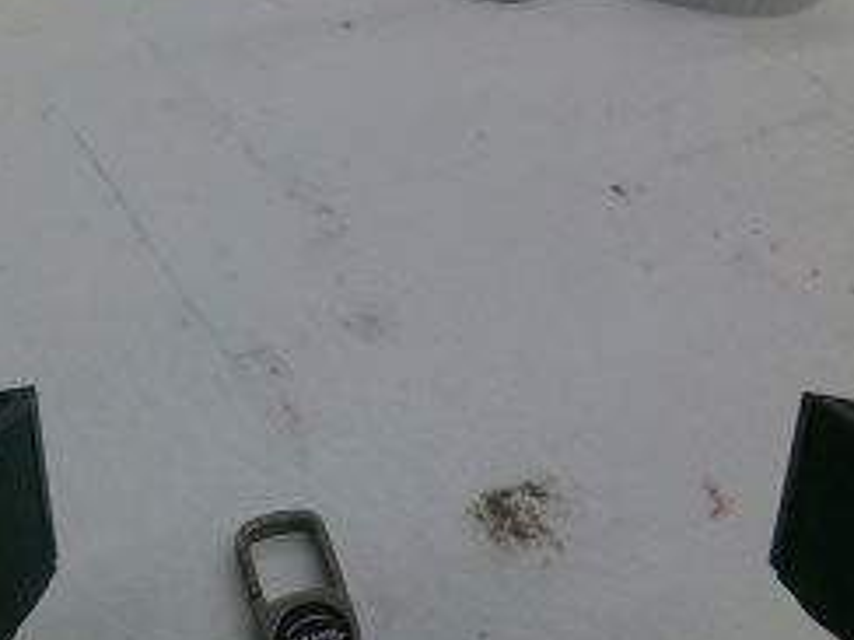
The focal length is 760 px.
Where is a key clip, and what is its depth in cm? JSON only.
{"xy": [306, 620], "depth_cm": 16.0}
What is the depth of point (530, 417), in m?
0.21
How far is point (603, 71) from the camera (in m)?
0.35
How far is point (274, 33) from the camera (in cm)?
34.8
